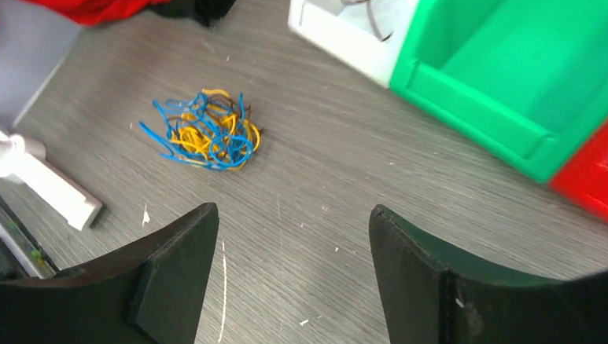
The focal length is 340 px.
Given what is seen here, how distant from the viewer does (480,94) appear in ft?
0.704

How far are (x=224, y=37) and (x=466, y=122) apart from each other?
0.927ft

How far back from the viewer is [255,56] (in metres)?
0.358

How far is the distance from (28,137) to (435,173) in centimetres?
52.3

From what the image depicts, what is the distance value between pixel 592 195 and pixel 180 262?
211 mm

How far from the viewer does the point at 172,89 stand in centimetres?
38.6

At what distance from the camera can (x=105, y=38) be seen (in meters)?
0.476

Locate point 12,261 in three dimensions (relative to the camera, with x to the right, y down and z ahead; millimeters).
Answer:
(-332, 101, 376)

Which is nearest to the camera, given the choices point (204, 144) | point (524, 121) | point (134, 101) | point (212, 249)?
point (212, 249)

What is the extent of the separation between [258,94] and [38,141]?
1.047 feet

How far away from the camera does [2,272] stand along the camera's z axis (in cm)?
36.8

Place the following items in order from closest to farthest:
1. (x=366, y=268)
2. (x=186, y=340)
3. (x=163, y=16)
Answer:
1. (x=186, y=340)
2. (x=366, y=268)
3. (x=163, y=16)

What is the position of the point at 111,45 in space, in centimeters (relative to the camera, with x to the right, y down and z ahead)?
(-26.9, -17.7, 46.4)

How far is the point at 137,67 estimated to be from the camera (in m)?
0.425

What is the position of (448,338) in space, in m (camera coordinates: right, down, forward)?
(0.031, 0.036, 0.074)

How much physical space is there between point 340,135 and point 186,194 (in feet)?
0.520

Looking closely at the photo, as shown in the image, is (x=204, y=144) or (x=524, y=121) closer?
(x=524, y=121)

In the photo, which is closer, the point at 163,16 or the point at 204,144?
the point at 204,144

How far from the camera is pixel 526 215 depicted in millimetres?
222

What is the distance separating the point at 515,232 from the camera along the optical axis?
0.222 metres

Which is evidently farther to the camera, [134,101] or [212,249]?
[134,101]

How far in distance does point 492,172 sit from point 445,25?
0.108 metres

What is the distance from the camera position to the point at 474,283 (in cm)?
6.4
